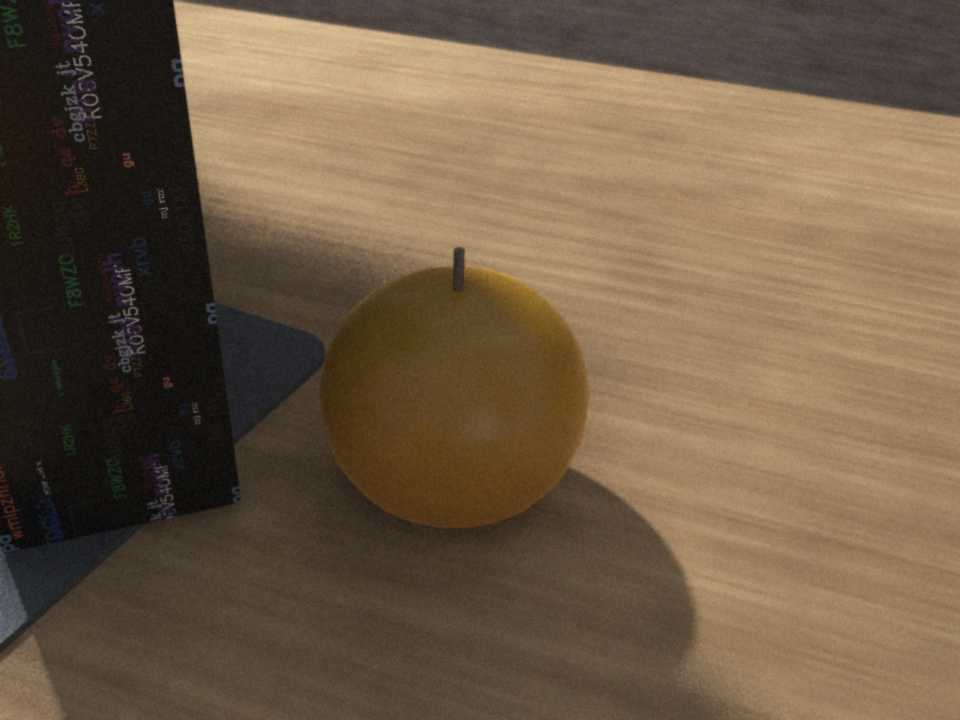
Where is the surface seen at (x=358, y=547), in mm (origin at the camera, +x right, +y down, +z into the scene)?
(-30, 46, 241)

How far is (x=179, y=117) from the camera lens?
19.0 cm

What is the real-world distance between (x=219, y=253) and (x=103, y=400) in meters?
0.150

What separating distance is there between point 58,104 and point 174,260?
0.127 feet

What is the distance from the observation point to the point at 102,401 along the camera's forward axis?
0.218 metres

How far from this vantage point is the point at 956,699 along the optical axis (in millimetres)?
211

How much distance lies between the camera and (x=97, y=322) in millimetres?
207

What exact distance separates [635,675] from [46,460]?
0.139 metres

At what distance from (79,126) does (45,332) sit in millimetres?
46

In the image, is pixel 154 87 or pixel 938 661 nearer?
pixel 154 87

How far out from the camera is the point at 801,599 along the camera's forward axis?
233mm

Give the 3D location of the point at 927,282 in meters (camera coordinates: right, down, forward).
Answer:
(0.165, -0.029, 0.361)

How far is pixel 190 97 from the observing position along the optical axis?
488 mm

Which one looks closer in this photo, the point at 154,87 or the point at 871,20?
the point at 154,87

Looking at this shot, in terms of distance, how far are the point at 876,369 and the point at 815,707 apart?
13.8 cm

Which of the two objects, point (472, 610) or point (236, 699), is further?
point (472, 610)

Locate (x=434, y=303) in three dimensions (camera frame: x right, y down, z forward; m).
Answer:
(-0.010, -0.013, 0.221)

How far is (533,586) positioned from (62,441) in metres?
0.113

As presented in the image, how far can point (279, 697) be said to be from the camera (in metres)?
0.205

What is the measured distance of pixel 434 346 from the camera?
213 millimetres

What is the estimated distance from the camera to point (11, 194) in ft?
0.612

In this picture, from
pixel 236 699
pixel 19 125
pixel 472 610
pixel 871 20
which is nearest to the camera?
pixel 19 125

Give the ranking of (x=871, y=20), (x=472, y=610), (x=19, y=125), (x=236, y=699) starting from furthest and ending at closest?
(x=871, y=20)
(x=472, y=610)
(x=236, y=699)
(x=19, y=125)
